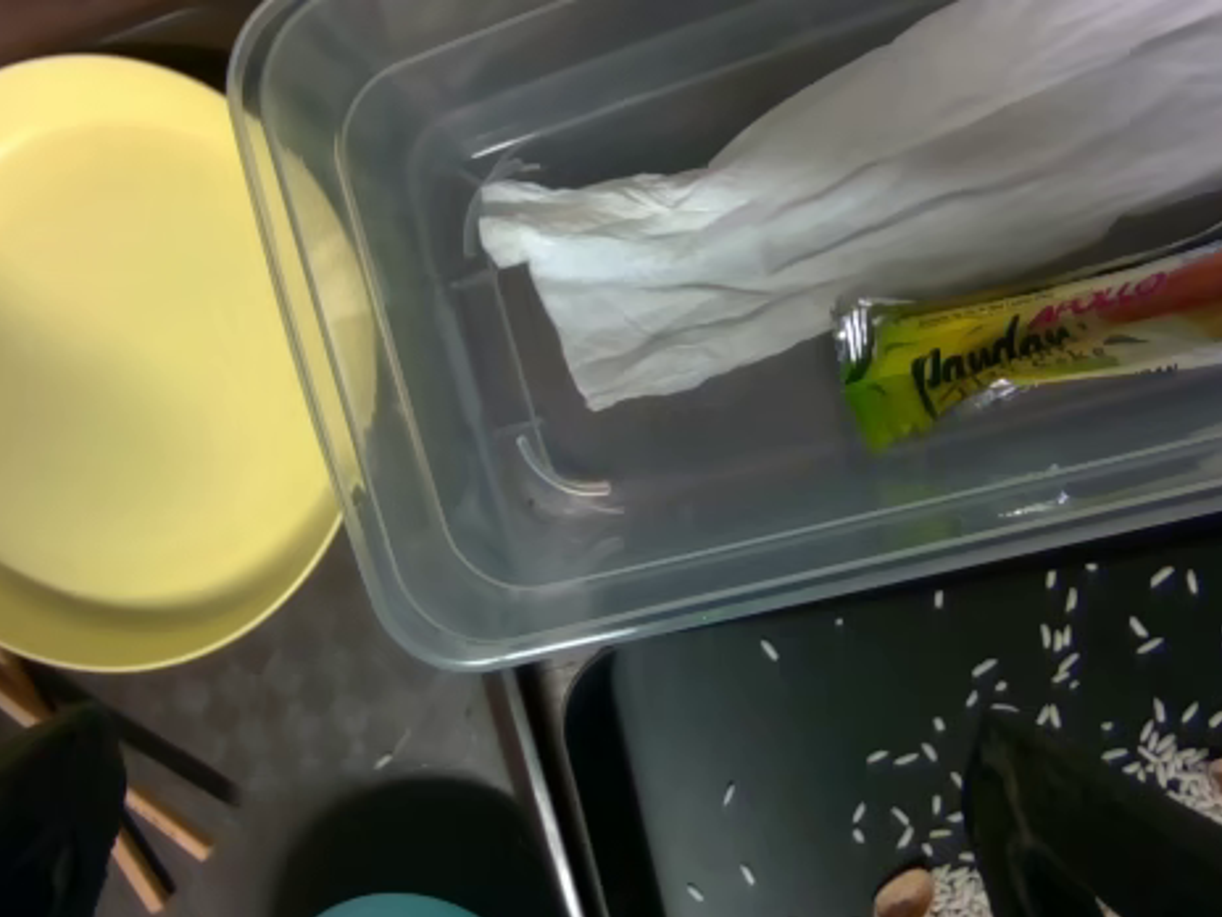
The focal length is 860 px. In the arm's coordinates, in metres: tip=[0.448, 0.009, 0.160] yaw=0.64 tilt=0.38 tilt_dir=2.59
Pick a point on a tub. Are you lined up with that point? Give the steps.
Tub: at (593, 515)
Spot straight below the gripper: (586, 631)
Error right in the image ≈ -0.006 m
Error up in the image ≈ 0.010 m
Image right, in the arm's axes = (cos(yaw), sin(yaw)) = (cos(0.64), sin(0.64)) = (0.802, 0.597)
Image up, in the arm's axes = (-sin(yaw), cos(yaw)) = (-0.597, 0.802)
Move = error right · image right + error up · image up = -0.006 · (0.802, 0.597) + 0.010 · (-0.597, 0.802) = (-0.011, 0.004) m
New position = tip + move = (0.448, 0.009) + (-0.011, 0.004) = (0.437, 0.013) m
Distance to move = √((-0.011)² + 0.004²) = 0.012 m
Lined up (within 0.02 m)? 0.012 < 0.02, so yes
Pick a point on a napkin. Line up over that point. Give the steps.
Napkin: at (886, 183)
Spot straight below the gripper: (586, 631)
Error right in the image ≈ 0.068 m
Error up in the image ≈ 0.100 m
Image right, in the arm's axes = (cos(yaw), sin(yaw)) = (cos(0.64), sin(0.64)) = (0.802, 0.597)
Image up, in the arm's axes = (-sin(yaw), cos(yaw)) = (-0.597, 0.802)
Move = error right · image right + error up · image up = 0.068 · (0.802, 0.597) + 0.100 · (-0.597, 0.802) = (-0.005, 0.121) m
New position = tip + move = (0.448, 0.009) + (-0.005, 0.121) = (0.443, 0.130) m
Distance to move = √((-0.005)² + 0.121²) = 0.121 m
Lined up before moving (within 0.02 m)? 0.121 ≥ 0.02, so no
